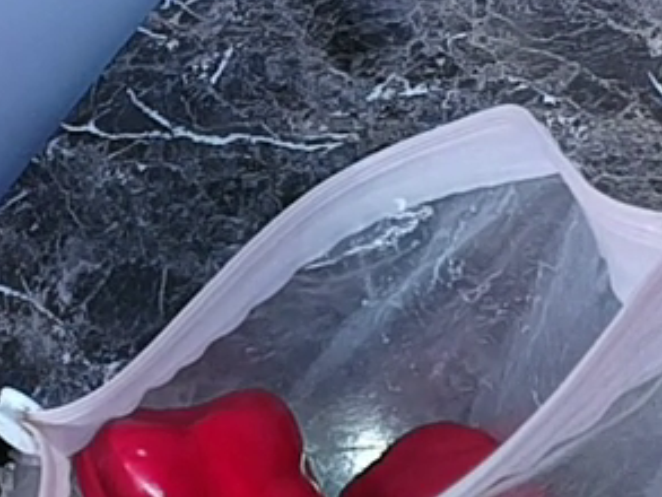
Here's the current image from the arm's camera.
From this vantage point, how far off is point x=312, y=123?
54.4 centimeters
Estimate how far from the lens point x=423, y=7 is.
56.3 centimeters
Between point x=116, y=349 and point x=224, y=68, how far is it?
24.7 centimeters
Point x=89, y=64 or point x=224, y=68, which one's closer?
point x=224, y=68
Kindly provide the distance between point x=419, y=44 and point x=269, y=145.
13.1 centimeters
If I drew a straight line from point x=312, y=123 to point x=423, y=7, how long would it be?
12.6 centimeters
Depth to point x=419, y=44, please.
54.5 centimeters
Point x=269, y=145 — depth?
54.7 centimeters
